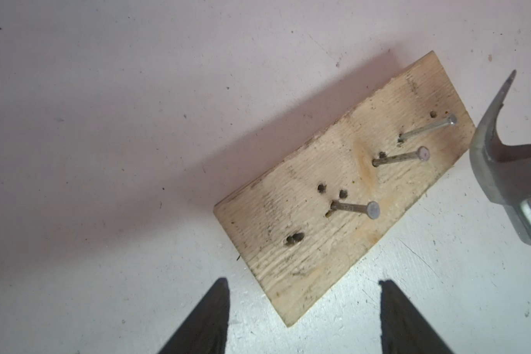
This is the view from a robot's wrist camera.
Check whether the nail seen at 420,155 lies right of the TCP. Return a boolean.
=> true
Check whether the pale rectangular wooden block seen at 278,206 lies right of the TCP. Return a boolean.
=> false
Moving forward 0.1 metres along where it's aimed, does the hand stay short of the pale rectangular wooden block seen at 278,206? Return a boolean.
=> false
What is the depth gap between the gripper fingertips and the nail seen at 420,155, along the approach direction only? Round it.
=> 0.08 metres more.
